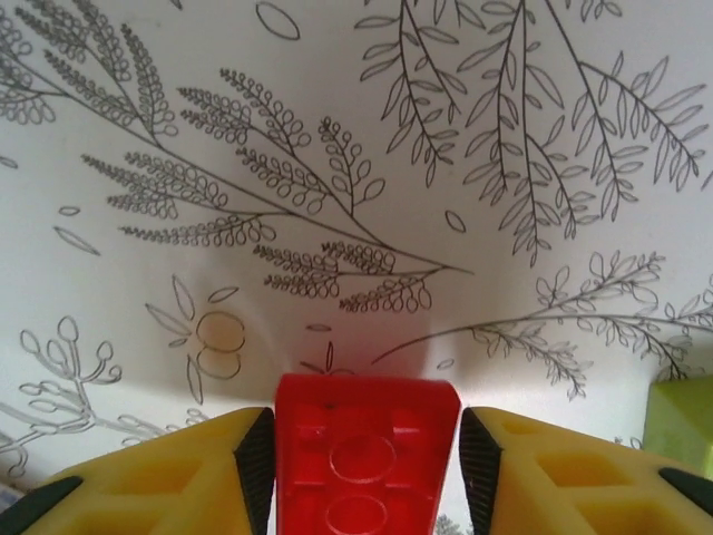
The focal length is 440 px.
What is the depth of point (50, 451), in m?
0.106
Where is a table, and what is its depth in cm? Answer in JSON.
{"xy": [335, 134], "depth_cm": 7.8}
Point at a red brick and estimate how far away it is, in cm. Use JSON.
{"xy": [367, 469], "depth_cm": 8.4}
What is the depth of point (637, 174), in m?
0.083
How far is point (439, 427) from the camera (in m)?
0.083
